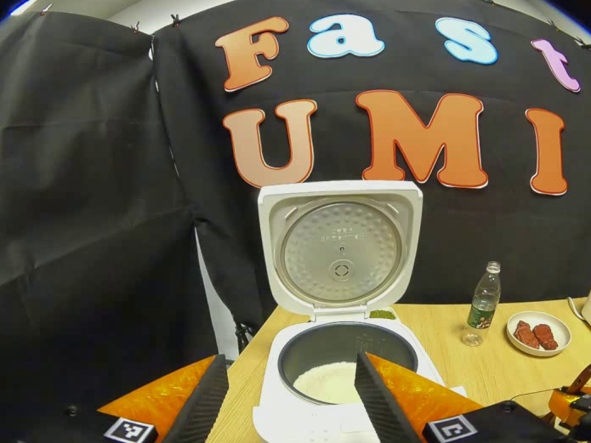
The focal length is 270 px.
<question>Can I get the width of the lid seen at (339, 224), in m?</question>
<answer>roughly 0.237 meters</answer>
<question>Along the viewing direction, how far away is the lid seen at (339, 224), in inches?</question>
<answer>It's about 15.4 inches away.</answer>
